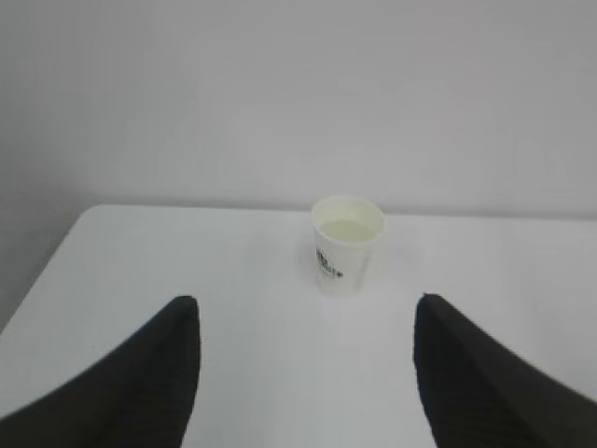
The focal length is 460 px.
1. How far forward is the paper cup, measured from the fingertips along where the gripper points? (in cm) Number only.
41.7
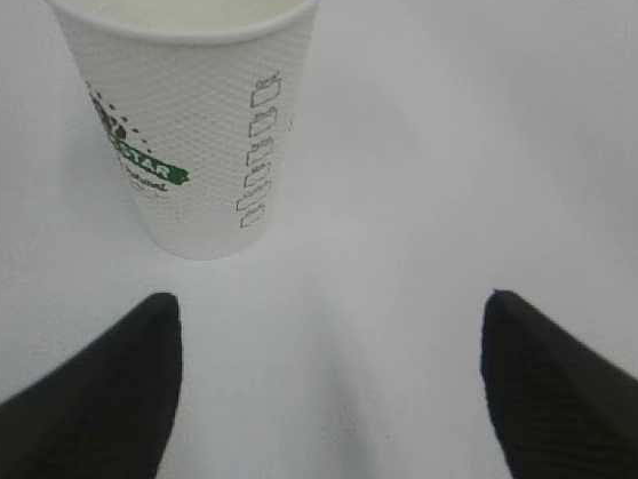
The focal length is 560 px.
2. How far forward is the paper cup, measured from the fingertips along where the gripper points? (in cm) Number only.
6.4
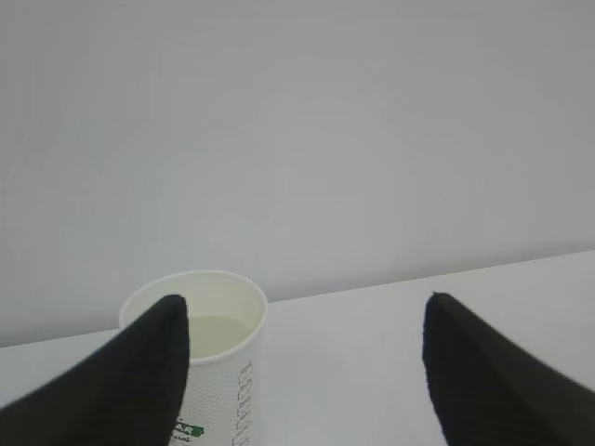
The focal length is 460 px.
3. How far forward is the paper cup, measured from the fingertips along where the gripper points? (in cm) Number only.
9.6
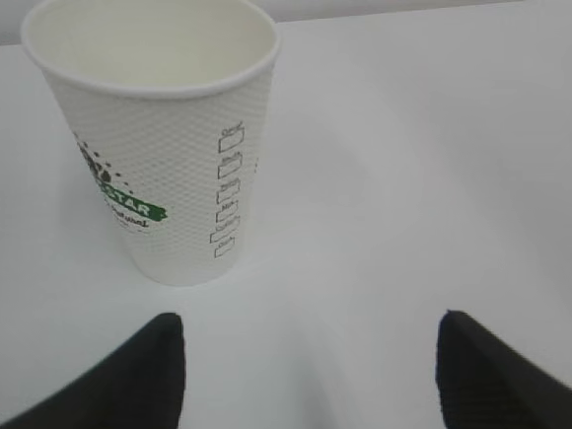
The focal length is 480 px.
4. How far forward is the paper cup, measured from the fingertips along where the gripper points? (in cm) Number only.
6.8
